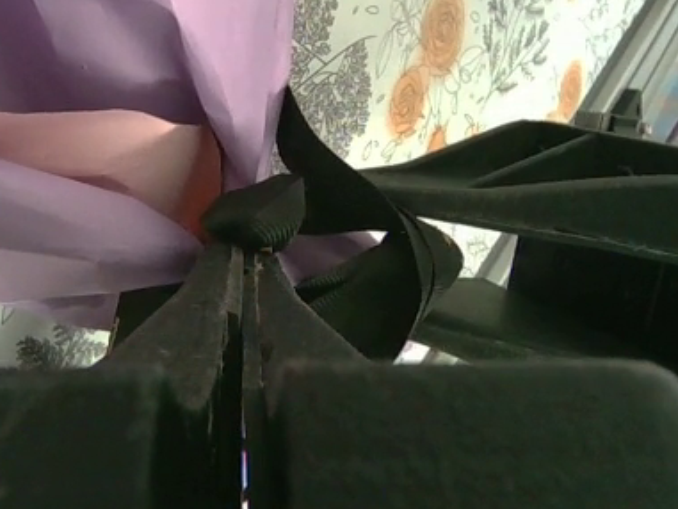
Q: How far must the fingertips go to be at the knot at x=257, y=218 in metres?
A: 0.02 m
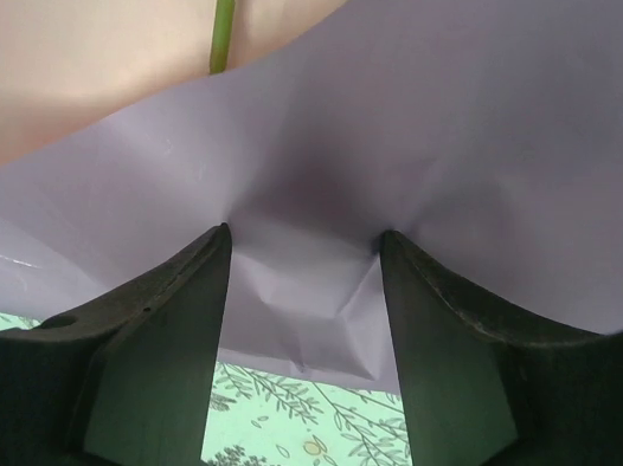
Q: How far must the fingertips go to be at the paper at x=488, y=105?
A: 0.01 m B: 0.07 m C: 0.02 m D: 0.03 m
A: B
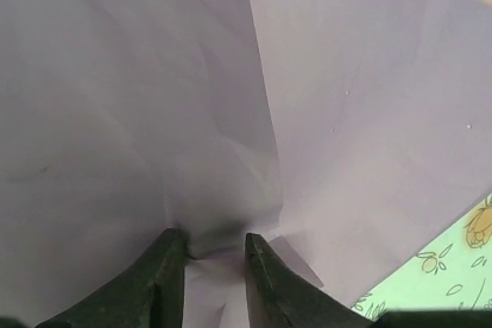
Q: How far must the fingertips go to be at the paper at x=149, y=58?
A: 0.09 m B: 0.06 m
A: B
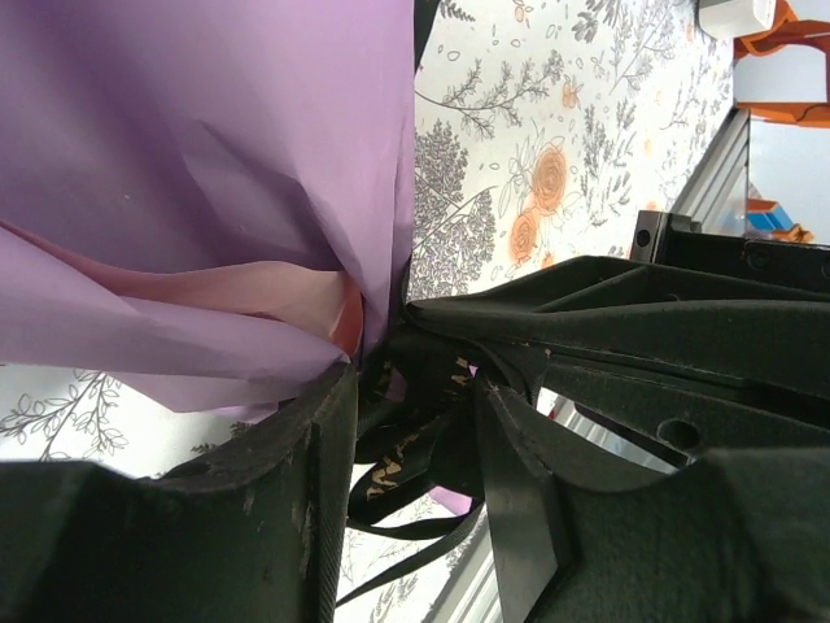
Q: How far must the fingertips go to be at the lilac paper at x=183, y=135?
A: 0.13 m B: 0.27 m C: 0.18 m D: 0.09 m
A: D
